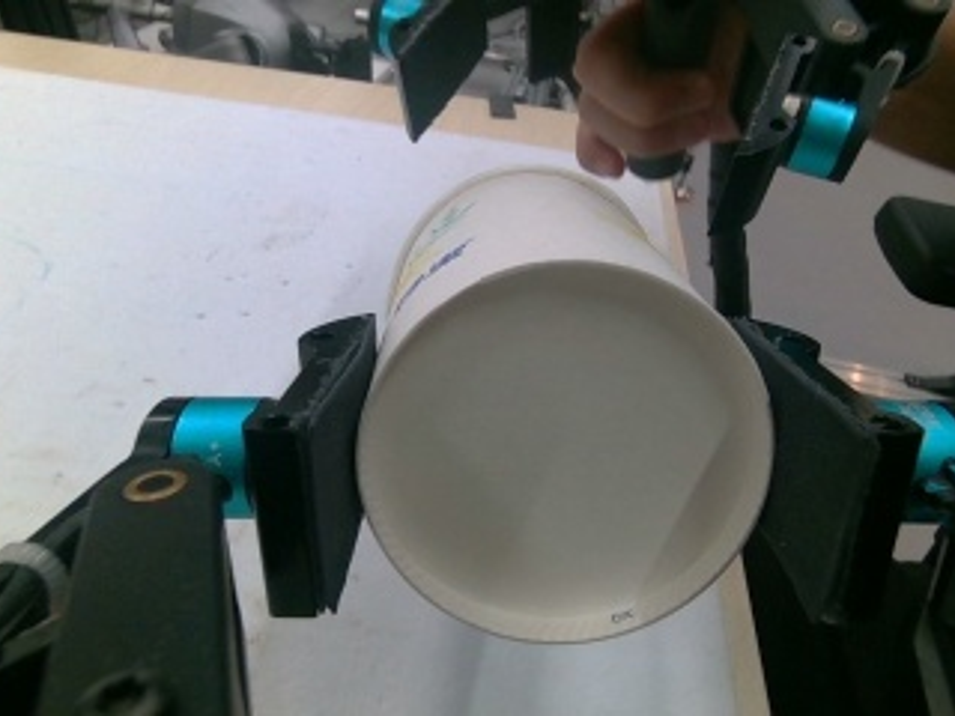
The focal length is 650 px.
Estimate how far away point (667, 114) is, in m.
0.225
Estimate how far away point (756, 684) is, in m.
0.195
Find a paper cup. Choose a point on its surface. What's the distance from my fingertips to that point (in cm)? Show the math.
Where the fingertips would meet: pixel (552, 393), depth: about 11.2 cm
Paper cup: pixel (562, 448), depth: about 8.4 cm
Ahead = object depth - fingertip depth = 8.4 - 11.2 = -2.8 cm
Right of the fingertips: about -0.1 cm
Down from the fingertips: about 0.6 cm
Straight-line distance = sqrt(ahead^2 + right^2 + down^2) = sqrt((-2.8)^2 + (-0.1)^2 + 0.6^2) = 2.9 cm
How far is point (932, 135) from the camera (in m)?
0.278
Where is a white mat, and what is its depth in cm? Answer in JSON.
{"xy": [67, 255], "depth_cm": 31.5}
